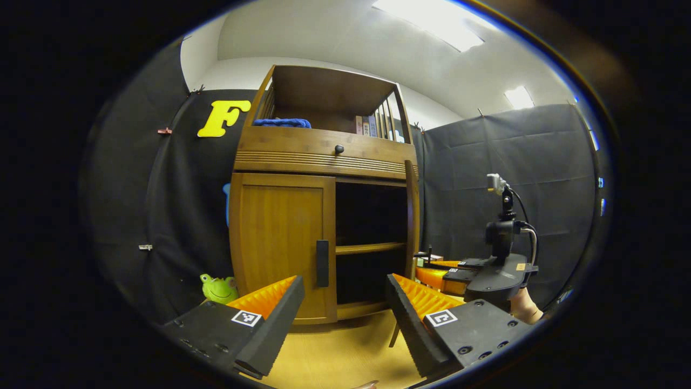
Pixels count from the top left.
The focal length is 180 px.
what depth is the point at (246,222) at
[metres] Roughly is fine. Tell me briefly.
The distance from the camera to the point at (246,222) is 0.38 m.
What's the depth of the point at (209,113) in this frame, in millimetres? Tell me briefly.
The distance from the camera to the point at (209,113) is 724 mm.
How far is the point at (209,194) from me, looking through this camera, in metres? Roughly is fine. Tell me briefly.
The point at (209,194) has a depth from the camera of 0.71 m.
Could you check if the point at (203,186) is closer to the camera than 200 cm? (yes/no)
Yes
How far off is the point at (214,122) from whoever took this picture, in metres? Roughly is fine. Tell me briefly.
The point at (214,122) appears at a camera distance of 0.74 m.
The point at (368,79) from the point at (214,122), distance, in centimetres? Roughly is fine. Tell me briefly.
A string stretched from the point at (368,79) to the point at (214,122) would measure 91 cm.
